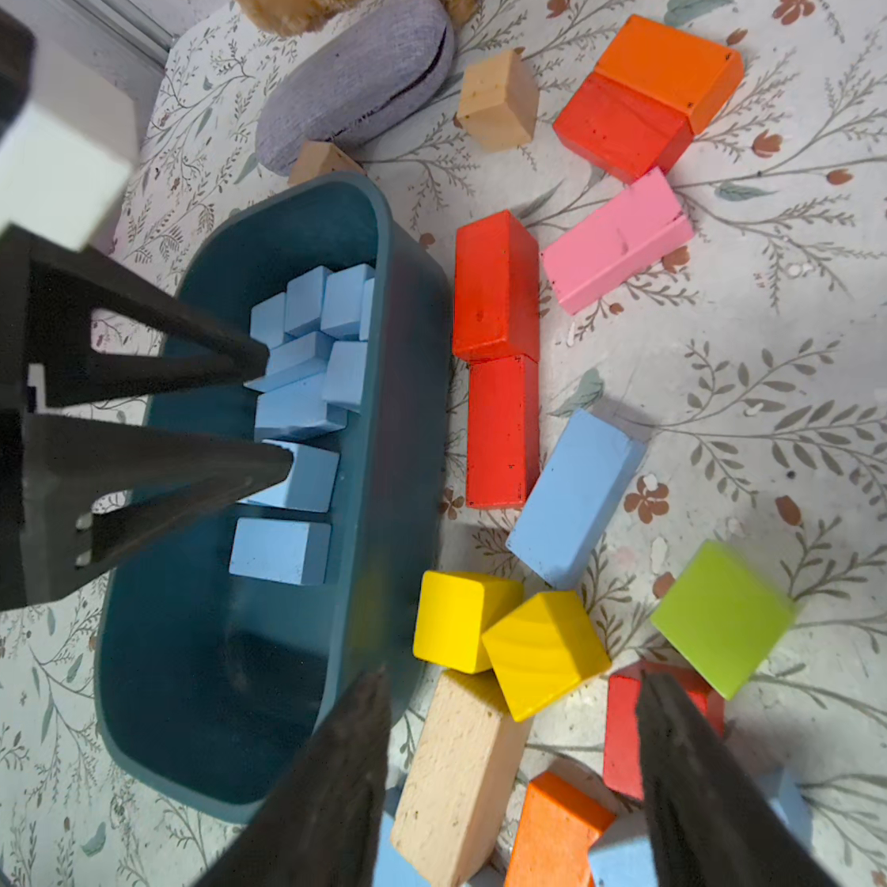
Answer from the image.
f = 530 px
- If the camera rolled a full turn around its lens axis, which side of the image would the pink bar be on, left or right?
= right
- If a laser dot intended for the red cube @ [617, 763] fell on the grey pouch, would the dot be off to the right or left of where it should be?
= left
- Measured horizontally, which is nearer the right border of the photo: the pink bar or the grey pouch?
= the pink bar
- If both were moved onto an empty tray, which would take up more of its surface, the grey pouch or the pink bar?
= the grey pouch
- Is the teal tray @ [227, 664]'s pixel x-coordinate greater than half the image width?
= no
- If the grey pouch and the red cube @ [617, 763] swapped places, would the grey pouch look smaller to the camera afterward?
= no
